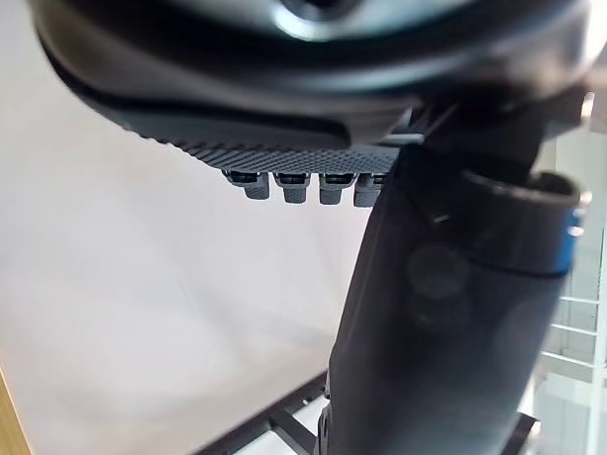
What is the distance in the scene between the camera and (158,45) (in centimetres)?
4.3

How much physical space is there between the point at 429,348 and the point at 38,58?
1.266ft

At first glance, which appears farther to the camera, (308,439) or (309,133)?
(308,439)

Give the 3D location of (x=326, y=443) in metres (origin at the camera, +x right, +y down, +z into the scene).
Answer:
(0.006, 0.061, 0.078)

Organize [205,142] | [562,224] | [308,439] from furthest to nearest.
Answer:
[308,439], [205,142], [562,224]

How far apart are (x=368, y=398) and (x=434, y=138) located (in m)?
0.05

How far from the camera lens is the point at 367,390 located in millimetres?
60

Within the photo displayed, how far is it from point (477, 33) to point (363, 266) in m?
0.04

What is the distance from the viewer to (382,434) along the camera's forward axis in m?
0.06

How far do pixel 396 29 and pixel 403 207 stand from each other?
0.03 m

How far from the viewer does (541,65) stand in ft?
0.13

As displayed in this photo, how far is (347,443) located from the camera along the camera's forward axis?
0.07 meters

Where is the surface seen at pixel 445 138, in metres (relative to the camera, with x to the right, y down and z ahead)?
(0.025, -0.015, 0.051)

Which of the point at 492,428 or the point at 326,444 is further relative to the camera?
the point at 326,444

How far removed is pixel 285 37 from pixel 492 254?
44 mm

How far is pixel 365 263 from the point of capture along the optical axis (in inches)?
2.50

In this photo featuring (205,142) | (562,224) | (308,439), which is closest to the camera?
(562,224)

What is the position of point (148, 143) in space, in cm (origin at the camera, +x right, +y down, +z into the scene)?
(-17.4, -9.3, 34.8)

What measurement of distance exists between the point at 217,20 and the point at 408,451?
0.08 m

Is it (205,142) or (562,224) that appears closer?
(562,224)

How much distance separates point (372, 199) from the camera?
10.4 cm

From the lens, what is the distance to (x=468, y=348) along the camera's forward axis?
4.6 cm

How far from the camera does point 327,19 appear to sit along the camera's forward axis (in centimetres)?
4.0
